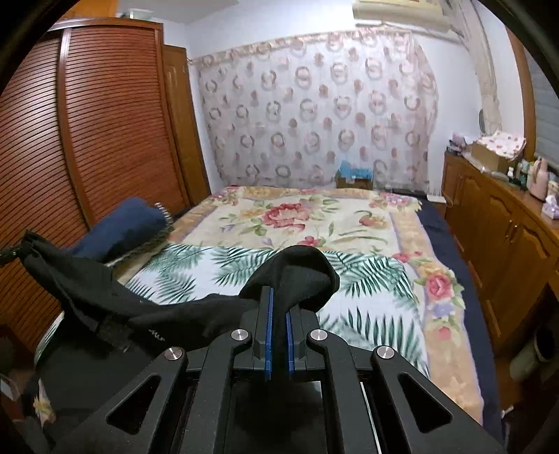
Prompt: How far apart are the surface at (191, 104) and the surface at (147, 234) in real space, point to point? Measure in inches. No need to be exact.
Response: It comes to 80 in.

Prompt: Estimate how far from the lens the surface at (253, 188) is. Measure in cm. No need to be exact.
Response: The surface at (253, 188) sits about 143 cm away.

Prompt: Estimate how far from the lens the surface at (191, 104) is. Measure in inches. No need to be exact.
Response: Looks like 69 in.

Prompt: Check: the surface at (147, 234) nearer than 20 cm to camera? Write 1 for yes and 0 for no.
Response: 0

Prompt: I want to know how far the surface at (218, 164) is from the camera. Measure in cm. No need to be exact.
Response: About 217 cm from the camera.

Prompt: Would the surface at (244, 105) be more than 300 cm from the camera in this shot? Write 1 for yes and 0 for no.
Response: 0

